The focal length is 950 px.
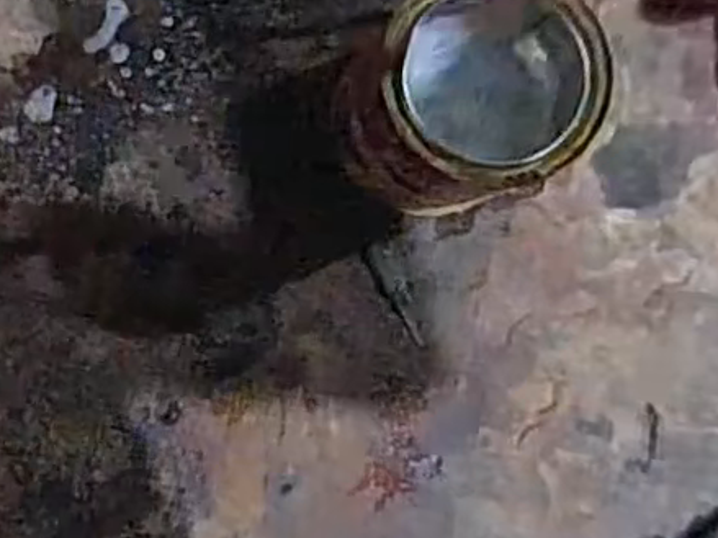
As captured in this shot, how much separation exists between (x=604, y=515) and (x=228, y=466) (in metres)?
0.222

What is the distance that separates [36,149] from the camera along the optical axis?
555 mm

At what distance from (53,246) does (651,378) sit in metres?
0.368

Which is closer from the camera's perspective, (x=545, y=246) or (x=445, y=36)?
(x=445, y=36)

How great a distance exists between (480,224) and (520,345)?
7.6 cm

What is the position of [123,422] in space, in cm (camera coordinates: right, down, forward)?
(-14.1, 9.3, 55.9)

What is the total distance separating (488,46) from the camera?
1.861 feet

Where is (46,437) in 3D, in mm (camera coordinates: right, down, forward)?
(-186, 102, 547)

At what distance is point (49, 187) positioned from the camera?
0.556 m

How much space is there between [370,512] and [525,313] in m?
0.152

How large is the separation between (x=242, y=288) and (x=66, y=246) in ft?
0.362

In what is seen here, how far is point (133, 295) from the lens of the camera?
1.847 ft

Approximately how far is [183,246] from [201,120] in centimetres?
7.9

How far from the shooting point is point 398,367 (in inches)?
23.59

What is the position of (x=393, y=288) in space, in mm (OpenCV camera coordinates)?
(17, 11, 599)

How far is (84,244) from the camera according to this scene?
0.558 m

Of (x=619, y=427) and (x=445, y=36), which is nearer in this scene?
(x=445, y=36)

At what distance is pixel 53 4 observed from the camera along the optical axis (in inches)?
22.09

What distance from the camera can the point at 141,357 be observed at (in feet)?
1.845

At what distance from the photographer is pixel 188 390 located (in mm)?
567
